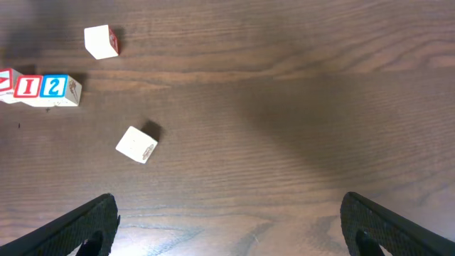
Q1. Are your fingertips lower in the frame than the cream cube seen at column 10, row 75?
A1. Yes.

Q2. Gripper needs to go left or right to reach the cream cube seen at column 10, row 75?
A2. Left, I think.

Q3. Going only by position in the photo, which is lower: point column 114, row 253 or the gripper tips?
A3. Point column 114, row 253 is lower in the photo.

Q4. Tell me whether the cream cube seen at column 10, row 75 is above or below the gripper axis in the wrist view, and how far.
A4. The cream cube seen at column 10, row 75 is 14 mm up.

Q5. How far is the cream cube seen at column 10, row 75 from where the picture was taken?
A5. Its depth is about 274 mm.

